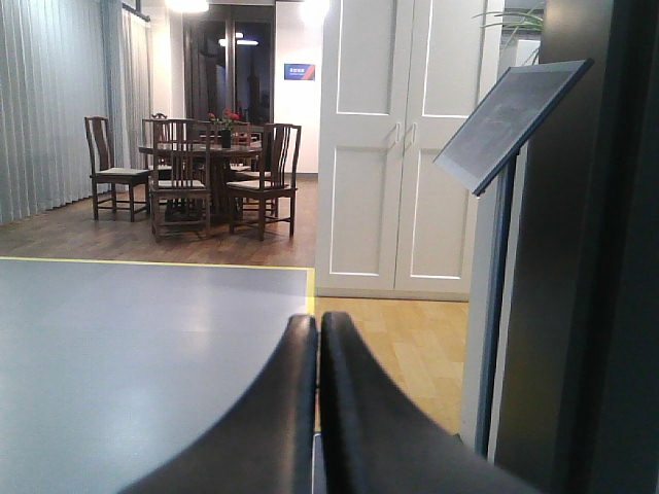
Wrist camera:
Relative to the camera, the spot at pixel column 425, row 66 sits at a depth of 9ft.
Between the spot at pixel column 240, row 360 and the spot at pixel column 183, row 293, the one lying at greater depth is the spot at pixel column 183, row 293.
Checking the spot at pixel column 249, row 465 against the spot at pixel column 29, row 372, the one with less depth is the spot at pixel column 249, row 465.
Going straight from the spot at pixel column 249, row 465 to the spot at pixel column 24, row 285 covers 12ft.
